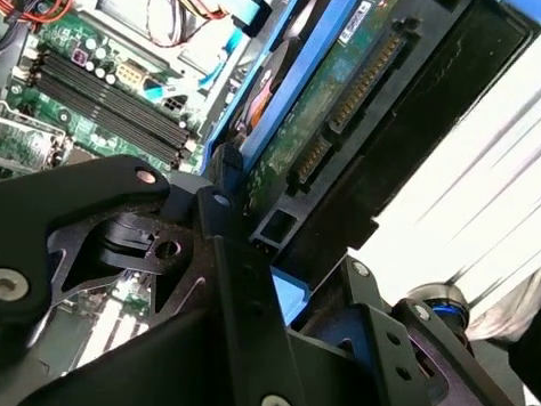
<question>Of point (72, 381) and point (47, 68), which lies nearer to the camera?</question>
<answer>point (72, 381)</answer>
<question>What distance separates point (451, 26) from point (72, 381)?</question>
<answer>approx. 4 inches</answer>
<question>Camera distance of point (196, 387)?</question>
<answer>approx. 3 inches</answer>
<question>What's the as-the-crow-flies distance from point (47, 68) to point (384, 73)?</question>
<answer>approx. 13 inches</answer>
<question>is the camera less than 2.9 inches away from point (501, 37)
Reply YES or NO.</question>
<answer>NO</answer>
